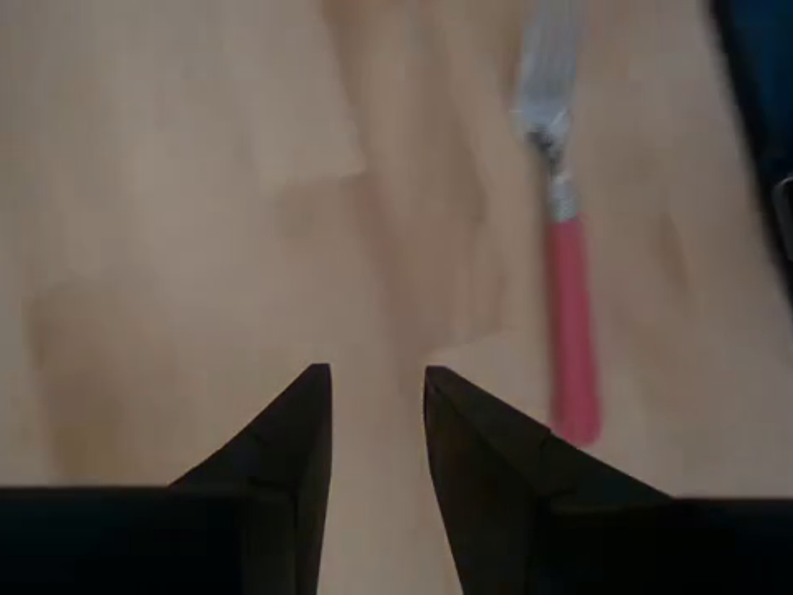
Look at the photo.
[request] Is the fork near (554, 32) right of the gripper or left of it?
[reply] right
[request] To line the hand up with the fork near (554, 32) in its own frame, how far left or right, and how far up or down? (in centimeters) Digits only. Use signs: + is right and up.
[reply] 8.9, 9.0
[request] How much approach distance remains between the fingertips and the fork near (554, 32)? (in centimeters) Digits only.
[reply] 18.2
